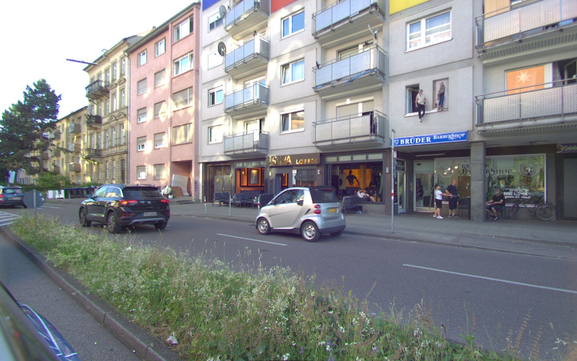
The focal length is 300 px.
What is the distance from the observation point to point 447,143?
12551 millimetres

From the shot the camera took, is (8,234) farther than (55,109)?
No

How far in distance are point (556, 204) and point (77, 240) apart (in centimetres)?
1643

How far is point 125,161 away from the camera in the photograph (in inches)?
1278

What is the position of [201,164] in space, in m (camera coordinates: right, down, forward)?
(-6.53, -1.18, 23.81)

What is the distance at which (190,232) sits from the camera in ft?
33.8

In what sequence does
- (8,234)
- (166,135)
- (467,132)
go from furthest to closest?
(166,135), (467,132), (8,234)

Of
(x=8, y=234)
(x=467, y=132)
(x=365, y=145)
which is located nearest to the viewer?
(x=8, y=234)

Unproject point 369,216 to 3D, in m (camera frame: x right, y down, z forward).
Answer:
(3.96, 1.66, 13.94)

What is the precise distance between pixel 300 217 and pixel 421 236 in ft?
12.2

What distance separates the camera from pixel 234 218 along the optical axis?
46.3ft

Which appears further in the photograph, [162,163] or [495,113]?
[162,163]

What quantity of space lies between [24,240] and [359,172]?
1729 cm

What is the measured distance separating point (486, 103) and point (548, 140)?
3.20 metres

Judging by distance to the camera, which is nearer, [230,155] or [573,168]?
[573,168]

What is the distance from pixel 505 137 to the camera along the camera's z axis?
10973 millimetres

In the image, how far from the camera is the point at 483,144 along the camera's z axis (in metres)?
11.6

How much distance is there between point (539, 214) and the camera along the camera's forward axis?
12.2 m

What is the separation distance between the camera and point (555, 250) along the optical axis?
730cm

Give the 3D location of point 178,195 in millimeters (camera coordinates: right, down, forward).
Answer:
(-9067, 1348, 25859)

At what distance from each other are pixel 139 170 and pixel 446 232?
1166 inches

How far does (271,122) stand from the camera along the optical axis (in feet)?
60.9

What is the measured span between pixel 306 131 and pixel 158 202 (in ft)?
31.9
